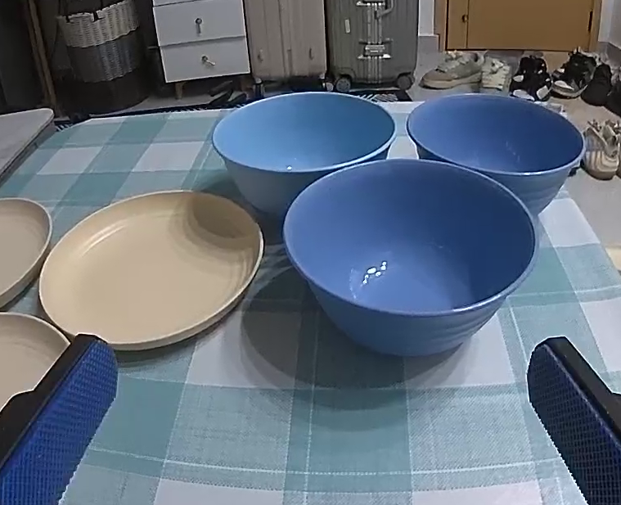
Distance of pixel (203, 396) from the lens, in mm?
Roughly 326 mm
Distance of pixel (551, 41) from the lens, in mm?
Roughly 2202 mm
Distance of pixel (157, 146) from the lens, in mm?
Roughly 618 mm
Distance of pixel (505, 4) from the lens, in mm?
Roughly 2091 mm
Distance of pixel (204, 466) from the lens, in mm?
Roughly 284 mm
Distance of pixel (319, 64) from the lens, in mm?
Roughly 1800 mm
